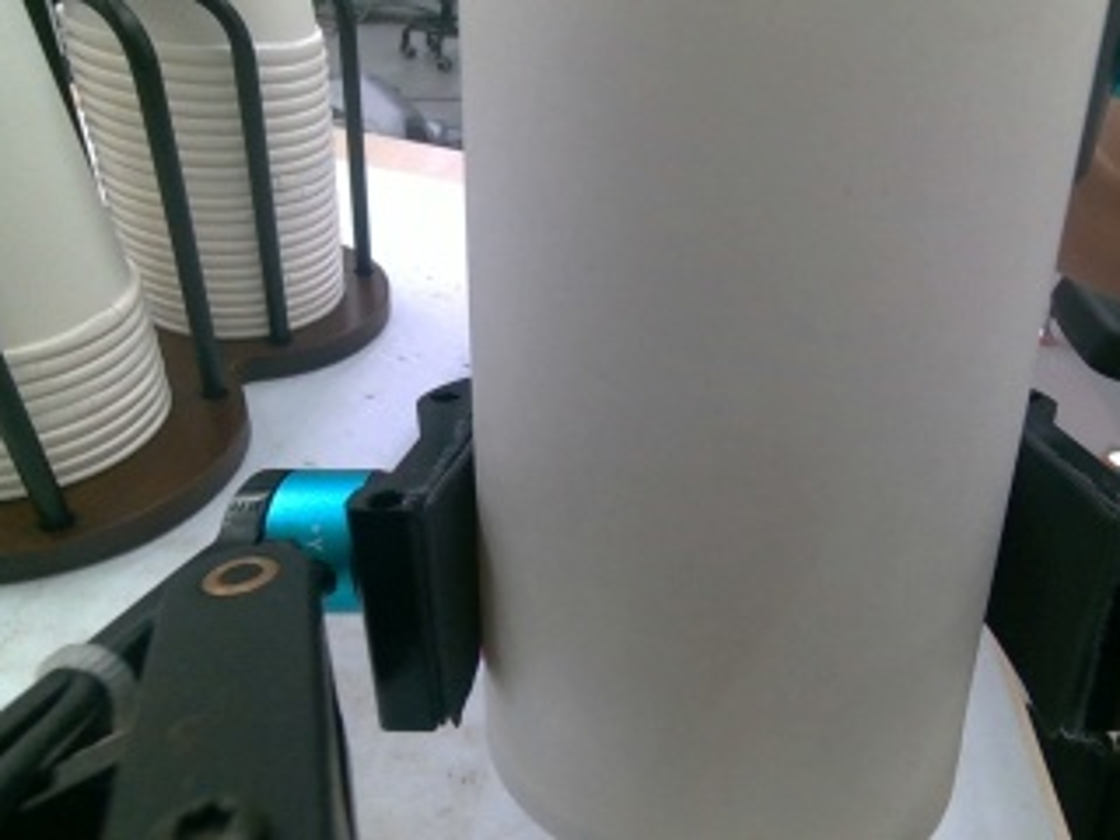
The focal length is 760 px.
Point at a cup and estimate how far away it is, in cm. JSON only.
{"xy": [757, 404], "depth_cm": 6.2}
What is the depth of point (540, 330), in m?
0.068
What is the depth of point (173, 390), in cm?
24.6
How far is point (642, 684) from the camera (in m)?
0.074
